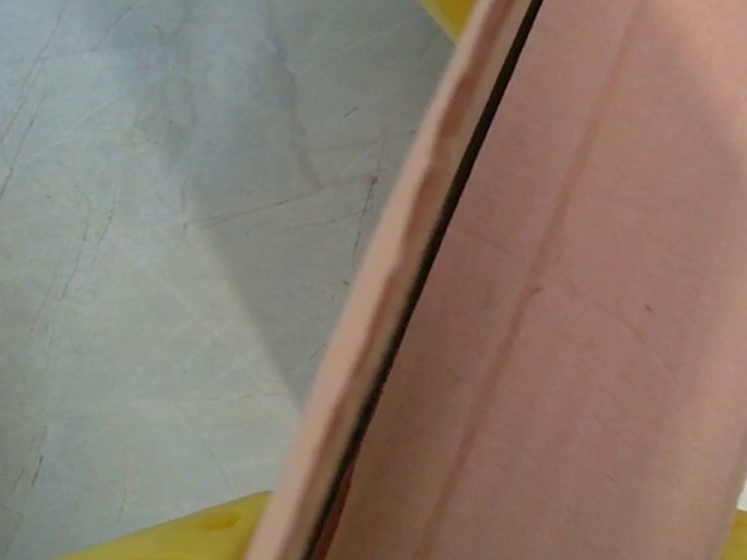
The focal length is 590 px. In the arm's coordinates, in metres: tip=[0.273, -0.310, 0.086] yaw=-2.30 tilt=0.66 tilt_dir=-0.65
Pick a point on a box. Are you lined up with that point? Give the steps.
Box: pixel (591, 331)
Going straight down, the gripper lands at: (467, 525)
Offset right in the picture ≈ 0.016 m
Offset up in the picture ≈ 0.026 m
Picture right, in the arm's axes = (cos(yaw), sin(yaw)) = (cos(-2.30), sin(-2.30)) = (-0.666, -0.746)
Picture up, in the arm's axes = (-sin(yaw), cos(yaw)) = (0.746, -0.666)
Move = offset right * picture right + offset up * picture up = 0.016 * (-0.666, -0.746) + 0.026 * (0.746, -0.666) = (0.009, -0.029) m
New position = tip + move = (0.273, -0.310) + (0.009, -0.029) = (0.282, -0.339) m
Length of the move = sqrt(0.009^2 + (-0.029)^2) = 0.030 m
Lined up (within 0.02 m)? 0.030 >= 0.02, so no
